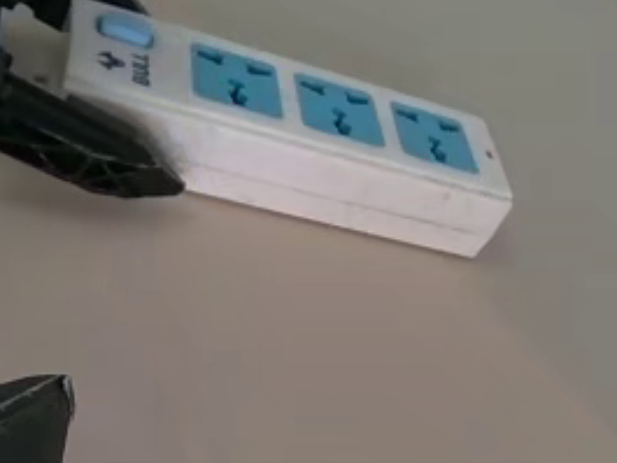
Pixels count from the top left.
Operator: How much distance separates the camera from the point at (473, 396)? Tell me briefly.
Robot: Roughly 0.337 m from the viewpoint.
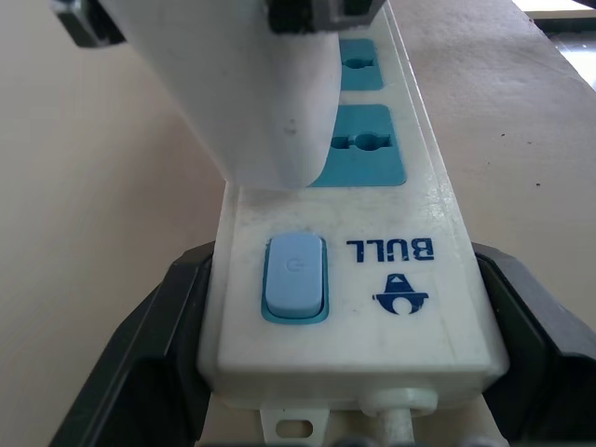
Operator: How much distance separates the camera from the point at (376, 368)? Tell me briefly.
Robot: Roughly 0.065 m from the viewpoint.
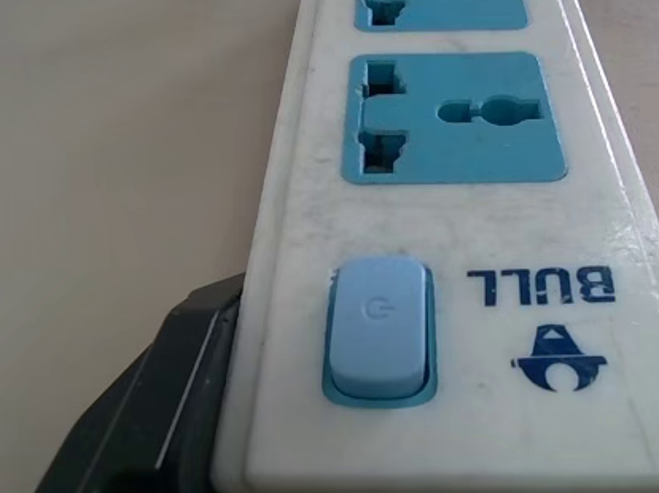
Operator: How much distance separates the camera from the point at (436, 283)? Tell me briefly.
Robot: Roughly 0.076 m from the viewpoint.
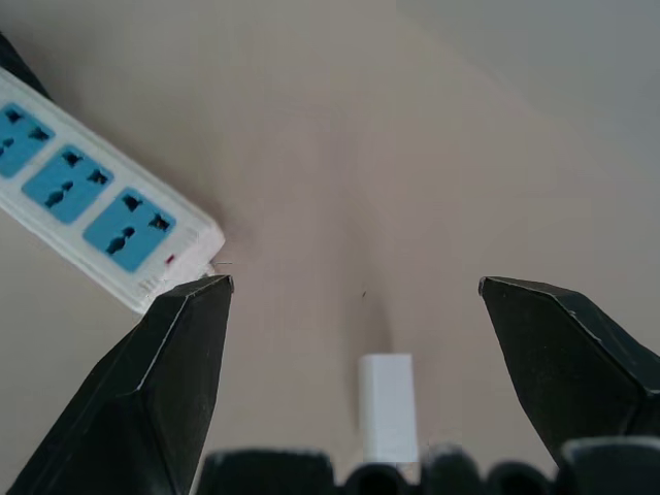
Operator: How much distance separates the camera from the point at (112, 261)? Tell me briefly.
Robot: Roughly 0.194 m from the viewpoint.
